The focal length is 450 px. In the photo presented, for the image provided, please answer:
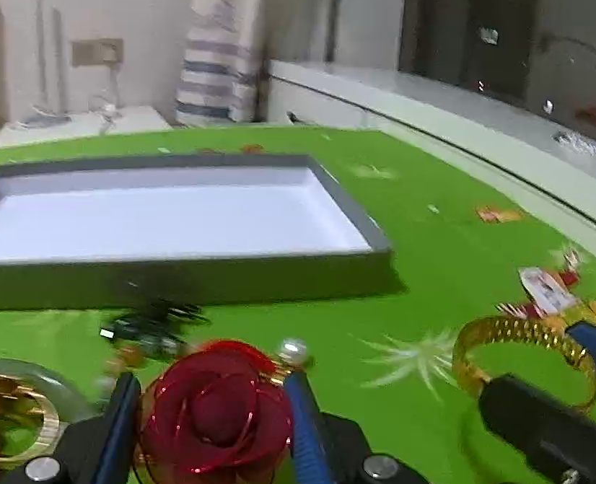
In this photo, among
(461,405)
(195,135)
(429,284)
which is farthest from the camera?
(195,135)

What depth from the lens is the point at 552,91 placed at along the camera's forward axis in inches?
38.85

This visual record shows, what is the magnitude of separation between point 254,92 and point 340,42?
290 mm

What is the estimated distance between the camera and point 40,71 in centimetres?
118.7

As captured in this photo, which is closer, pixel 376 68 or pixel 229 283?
pixel 229 283

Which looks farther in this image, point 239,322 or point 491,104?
point 491,104

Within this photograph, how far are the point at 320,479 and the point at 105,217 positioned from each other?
286 millimetres

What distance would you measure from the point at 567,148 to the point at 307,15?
74.1 centimetres

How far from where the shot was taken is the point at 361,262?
0.252 m

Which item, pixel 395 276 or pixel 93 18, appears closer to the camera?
pixel 395 276

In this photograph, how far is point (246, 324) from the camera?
0.754 ft

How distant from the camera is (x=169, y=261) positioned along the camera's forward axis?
0.216 metres

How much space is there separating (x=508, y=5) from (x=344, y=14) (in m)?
0.437

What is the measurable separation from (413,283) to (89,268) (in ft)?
0.657

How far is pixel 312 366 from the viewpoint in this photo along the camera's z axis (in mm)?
210

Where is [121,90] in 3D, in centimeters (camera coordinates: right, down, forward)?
(-57.0, -52.1, 135.2)

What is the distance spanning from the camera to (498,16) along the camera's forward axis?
95.9 cm

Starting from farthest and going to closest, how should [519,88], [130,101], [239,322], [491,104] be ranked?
[130,101] → [519,88] → [491,104] → [239,322]

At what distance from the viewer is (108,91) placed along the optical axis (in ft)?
4.382

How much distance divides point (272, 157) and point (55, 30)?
121.8cm

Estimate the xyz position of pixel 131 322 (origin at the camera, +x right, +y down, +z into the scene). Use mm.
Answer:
(-82, 40, 208)

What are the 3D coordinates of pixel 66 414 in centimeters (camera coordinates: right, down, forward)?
(-8.4, 6.4, 14.1)

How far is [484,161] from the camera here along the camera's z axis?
0.512 meters
